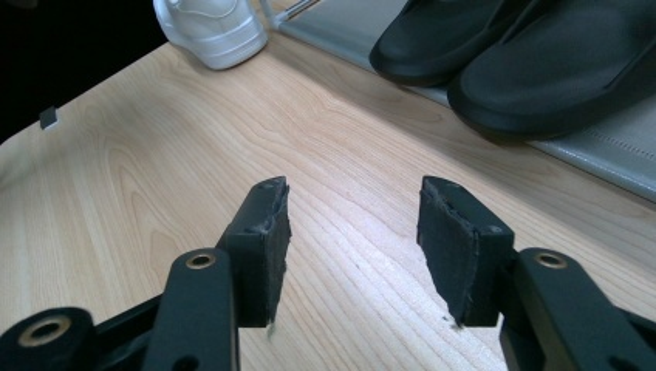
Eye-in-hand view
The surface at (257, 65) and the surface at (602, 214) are 0.340 metres apart.
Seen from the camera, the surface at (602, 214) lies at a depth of 0.186 metres.
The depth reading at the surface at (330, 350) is 0.181 metres.
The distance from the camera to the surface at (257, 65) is 0.382 metres.
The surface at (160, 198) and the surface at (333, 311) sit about 0.186 metres from each other.
